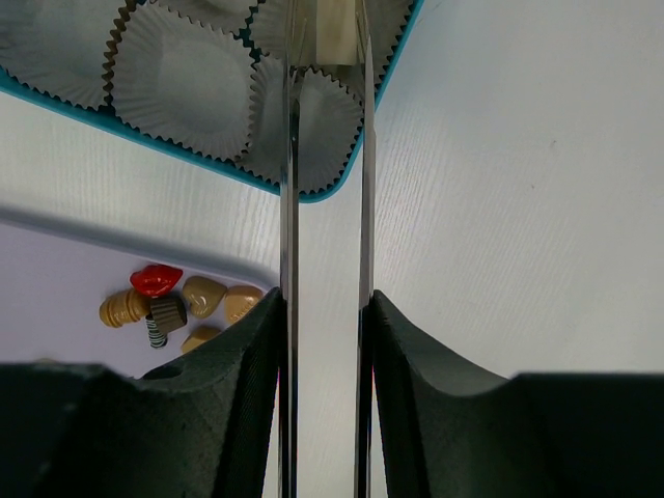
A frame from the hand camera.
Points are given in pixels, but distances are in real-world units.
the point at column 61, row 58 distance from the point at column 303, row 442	31.7 cm
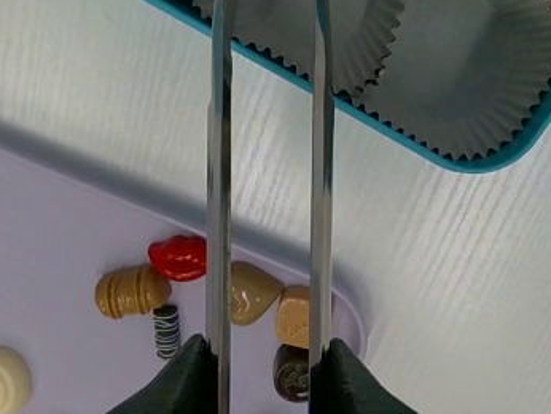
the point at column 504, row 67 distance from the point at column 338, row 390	16.8 cm
